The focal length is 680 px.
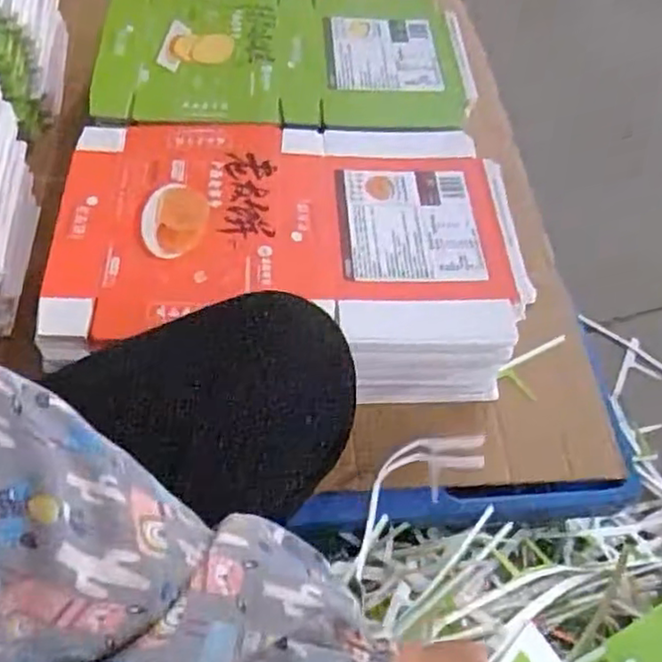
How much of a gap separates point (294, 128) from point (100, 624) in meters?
0.62

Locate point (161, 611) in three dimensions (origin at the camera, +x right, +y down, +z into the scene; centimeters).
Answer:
(-7.3, 12.1, 29.5)

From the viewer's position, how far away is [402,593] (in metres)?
0.61

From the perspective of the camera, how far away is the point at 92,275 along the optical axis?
2.145 feet

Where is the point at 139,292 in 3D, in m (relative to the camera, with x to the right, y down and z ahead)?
(-0.182, -0.037, 0.648)

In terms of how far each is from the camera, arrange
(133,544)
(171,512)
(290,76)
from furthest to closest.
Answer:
(290,76) → (171,512) → (133,544)

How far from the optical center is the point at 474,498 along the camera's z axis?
0.67m

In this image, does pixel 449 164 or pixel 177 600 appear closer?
pixel 177 600

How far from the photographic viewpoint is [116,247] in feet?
2.24

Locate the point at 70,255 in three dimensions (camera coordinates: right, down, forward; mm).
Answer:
(-256, -74, 670)

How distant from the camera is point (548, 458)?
78.5cm

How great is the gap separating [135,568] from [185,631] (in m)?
0.04

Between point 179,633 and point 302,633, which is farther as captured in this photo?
point 302,633

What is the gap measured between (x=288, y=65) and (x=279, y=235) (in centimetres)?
29.3

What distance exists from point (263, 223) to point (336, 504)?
11.53 inches

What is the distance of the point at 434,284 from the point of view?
0.68 m

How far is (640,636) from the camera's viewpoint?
559mm

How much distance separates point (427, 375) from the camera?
26.70 inches

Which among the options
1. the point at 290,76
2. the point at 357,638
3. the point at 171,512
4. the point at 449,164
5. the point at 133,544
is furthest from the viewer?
the point at 290,76

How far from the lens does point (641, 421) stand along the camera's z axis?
2.878ft

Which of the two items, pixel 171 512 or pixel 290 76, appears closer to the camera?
pixel 171 512

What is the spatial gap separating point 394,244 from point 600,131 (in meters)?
0.50

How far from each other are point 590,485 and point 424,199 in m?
0.34
